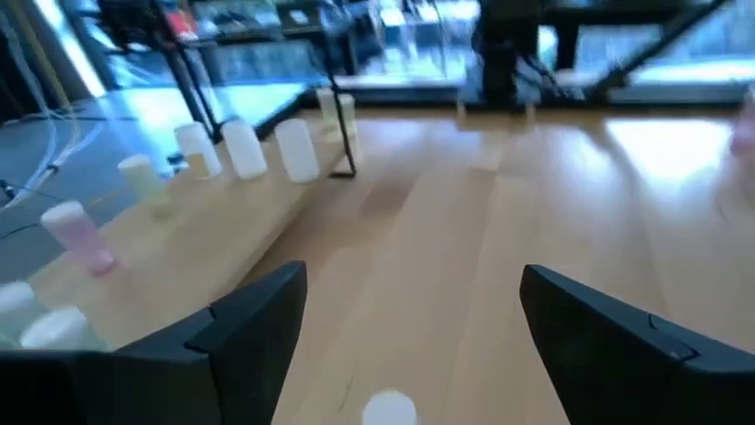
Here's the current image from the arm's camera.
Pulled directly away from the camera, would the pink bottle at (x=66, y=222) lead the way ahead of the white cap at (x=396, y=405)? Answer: Yes.
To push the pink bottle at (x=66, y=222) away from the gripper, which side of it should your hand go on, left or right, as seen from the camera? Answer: Right.
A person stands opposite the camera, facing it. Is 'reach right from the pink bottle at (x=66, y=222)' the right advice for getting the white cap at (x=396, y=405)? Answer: No.
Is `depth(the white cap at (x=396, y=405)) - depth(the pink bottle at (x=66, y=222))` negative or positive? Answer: Negative.
